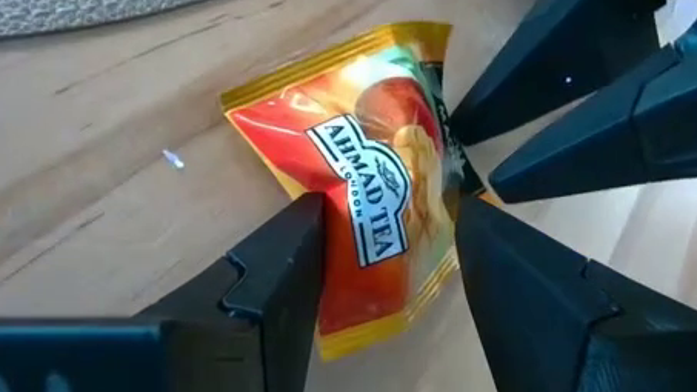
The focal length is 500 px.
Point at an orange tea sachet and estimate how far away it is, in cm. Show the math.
Position in the image: (339, 119)
Edge pixels: (329, 50), (429, 300)
Apparent size = sqrt((429 - 329)^2 + (300 - 50)^2) = 269 px
True size ≈ 6.4 cm
Distance = focal length * true size / apparent size = 500 * 6.4 / 269 = 11.9 cm
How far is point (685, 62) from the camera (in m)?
0.12
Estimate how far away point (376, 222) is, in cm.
10.4
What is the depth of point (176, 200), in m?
0.10
